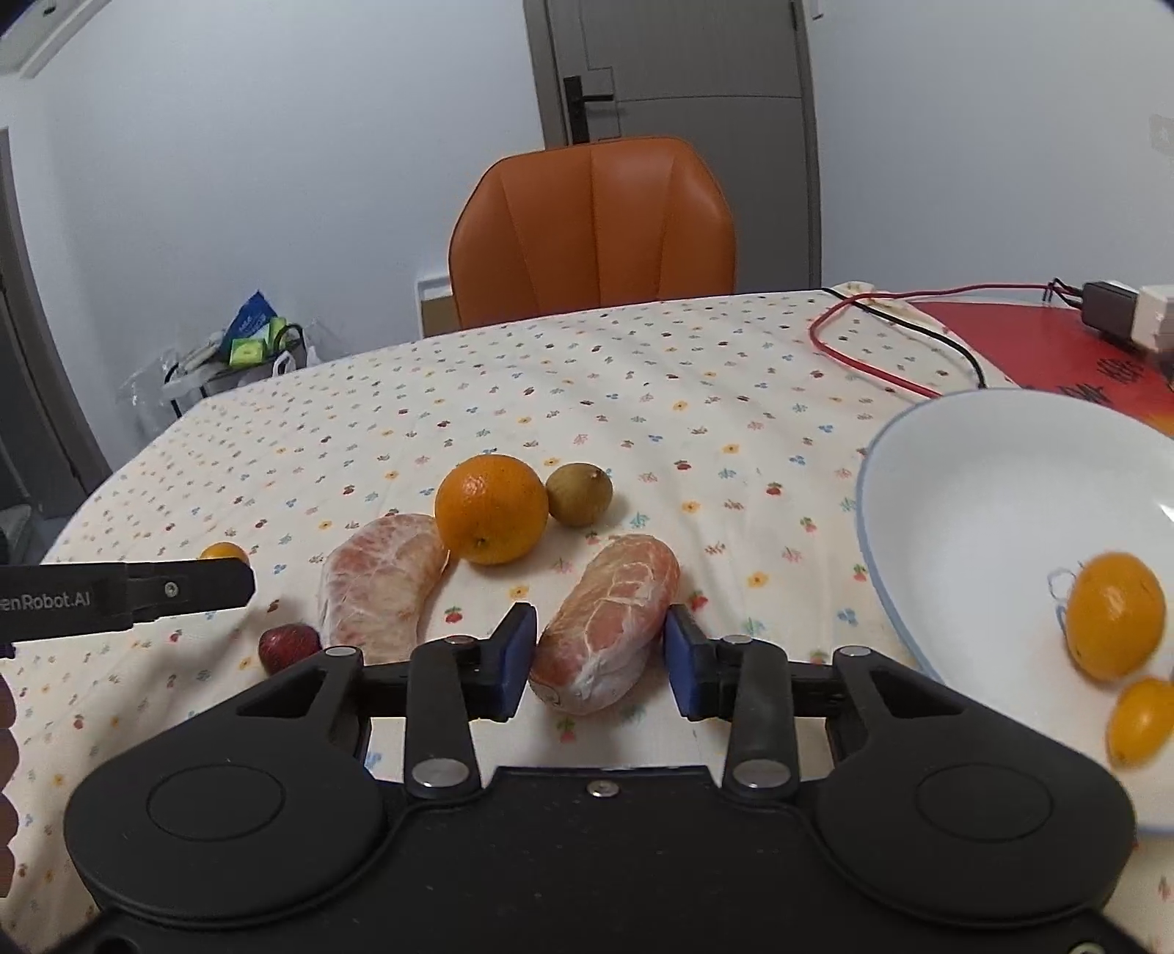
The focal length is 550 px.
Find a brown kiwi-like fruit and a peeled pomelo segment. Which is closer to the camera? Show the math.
Brown kiwi-like fruit: at (579, 494), depth ≈ 21.5 cm
Peeled pomelo segment: at (604, 621), depth ≈ 13.2 cm
Compare the depths: 13.2 < 21.5
Closer to the camera: peeled pomelo segment
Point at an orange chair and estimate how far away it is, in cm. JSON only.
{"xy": [593, 233], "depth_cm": 89.2}
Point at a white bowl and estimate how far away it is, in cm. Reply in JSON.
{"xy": [976, 483], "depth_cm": 18.8}
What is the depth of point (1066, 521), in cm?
16.9
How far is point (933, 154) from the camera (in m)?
0.890
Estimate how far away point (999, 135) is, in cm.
65.4
